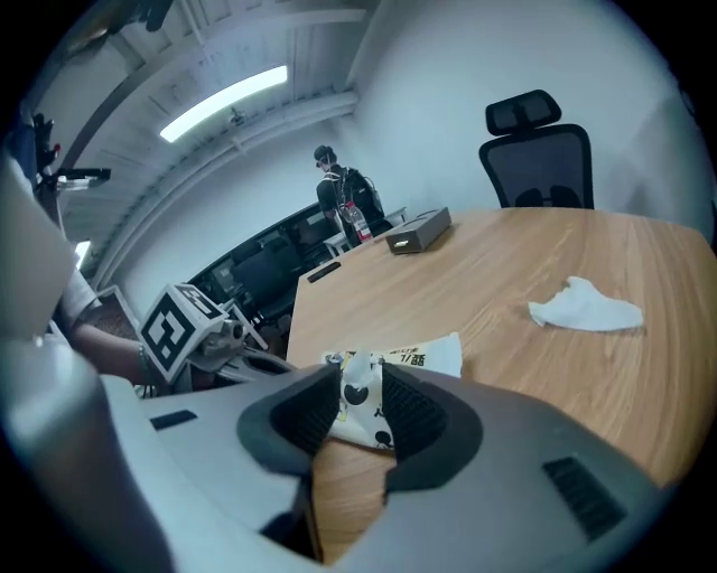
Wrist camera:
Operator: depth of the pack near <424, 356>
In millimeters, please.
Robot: 145mm
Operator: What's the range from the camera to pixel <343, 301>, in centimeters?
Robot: 39.5cm
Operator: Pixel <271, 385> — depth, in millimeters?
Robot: 70mm
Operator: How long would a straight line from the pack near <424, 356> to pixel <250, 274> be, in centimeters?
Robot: 188.9cm
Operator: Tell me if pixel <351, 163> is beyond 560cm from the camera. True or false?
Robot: false
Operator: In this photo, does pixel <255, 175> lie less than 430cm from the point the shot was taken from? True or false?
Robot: true
